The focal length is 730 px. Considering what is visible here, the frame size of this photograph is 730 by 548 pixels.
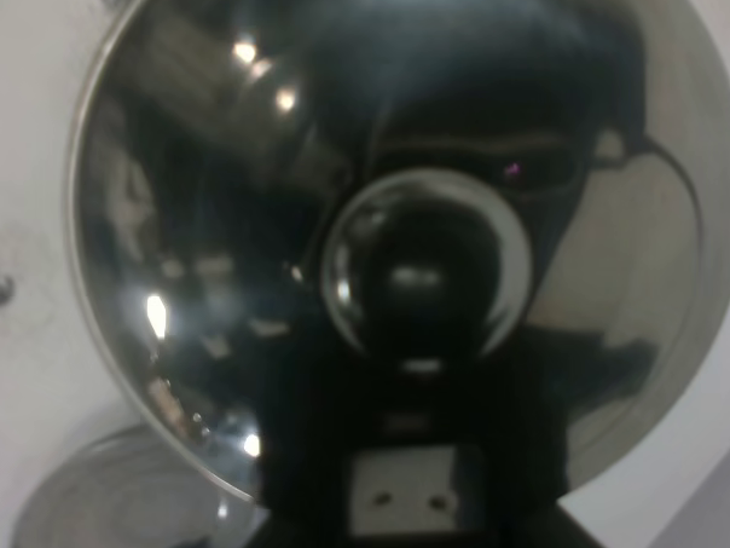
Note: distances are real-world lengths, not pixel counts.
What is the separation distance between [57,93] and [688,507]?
1.242 feet

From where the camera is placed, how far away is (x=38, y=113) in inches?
7.64

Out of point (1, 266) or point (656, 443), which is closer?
point (1, 266)

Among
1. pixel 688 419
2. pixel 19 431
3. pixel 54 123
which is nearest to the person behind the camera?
pixel 54 123

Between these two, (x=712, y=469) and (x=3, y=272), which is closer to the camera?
(x=3, y=272)

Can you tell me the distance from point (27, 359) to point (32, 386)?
1.0cm

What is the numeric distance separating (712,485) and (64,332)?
34.3cm

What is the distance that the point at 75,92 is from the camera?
0.19 m

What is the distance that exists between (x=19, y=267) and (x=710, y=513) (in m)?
0.36

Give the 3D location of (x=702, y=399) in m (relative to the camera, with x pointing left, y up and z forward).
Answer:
(-0.166, -0.062, 0.363)

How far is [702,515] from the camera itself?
400 millimetres

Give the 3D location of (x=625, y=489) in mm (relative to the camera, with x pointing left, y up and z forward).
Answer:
(-135, -112, 383)

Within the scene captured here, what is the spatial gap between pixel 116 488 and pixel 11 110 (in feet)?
0.44

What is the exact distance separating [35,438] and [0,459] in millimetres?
13

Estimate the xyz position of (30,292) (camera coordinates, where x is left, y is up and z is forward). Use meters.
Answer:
(0.097, -0.005, 0.218)

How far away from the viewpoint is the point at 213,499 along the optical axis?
0.900ft

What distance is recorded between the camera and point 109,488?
25.9 cm

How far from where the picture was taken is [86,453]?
0.25 meters

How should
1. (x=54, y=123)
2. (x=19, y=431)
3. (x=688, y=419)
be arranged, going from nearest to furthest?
(x=54, y=123)
(x=19, y=431)
(x=688, y=419)

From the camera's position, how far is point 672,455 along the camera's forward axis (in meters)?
0.38

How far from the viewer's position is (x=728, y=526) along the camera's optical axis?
388 millimetres

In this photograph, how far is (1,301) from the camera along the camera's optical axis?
217 millimetres

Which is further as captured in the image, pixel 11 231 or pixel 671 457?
pixel 671 457
